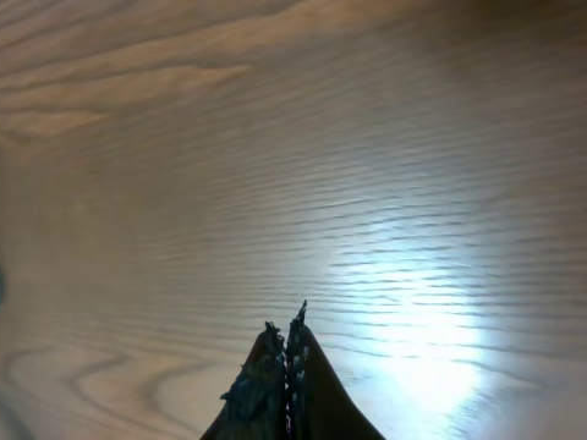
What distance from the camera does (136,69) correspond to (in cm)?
21.9

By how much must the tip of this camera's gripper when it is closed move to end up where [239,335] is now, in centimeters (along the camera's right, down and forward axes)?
(-3.0, 4.1, 16.4)

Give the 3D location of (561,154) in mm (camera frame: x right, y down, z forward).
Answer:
(106, -26, 161)

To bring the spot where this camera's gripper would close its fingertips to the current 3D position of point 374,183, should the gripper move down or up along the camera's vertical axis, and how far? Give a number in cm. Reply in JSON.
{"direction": "up", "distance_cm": 5.2}

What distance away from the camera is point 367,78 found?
17.8cm

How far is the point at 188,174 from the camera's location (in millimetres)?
231

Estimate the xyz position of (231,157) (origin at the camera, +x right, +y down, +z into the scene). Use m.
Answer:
(-0.034, -0.035, 0.216)

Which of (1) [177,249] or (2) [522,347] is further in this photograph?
(1) [177,249]

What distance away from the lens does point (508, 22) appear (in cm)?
15.3

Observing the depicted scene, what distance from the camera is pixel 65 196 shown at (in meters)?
0.277

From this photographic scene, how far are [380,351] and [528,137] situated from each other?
0.427 ft

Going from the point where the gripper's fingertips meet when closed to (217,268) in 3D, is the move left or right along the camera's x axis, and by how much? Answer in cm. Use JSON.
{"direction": "left", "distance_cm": 4.3}

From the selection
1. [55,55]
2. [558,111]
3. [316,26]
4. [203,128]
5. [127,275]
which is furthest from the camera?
[127,275]

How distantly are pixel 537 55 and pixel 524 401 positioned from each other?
6.35 inches

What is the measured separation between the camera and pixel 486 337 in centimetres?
19.8

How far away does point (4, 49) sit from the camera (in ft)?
0.827

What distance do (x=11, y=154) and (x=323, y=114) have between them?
24.4cm

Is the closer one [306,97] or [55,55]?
[306,97]

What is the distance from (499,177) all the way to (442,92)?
0.044 metres

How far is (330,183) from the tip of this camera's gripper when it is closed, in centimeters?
12.1

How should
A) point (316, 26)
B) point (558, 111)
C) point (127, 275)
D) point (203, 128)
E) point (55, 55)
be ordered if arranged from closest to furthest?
point (558, 111), point (316, 26), point (203, 128), point (55, 55), point (127, 275)

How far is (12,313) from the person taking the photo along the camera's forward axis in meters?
0.358

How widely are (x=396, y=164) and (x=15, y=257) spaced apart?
324 millimetres

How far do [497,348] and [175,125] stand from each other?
205 mm

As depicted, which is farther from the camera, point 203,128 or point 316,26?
point 203,128

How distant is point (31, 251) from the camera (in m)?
0.315

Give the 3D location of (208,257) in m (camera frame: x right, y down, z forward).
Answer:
(-0.054, 0.023, 0.246)
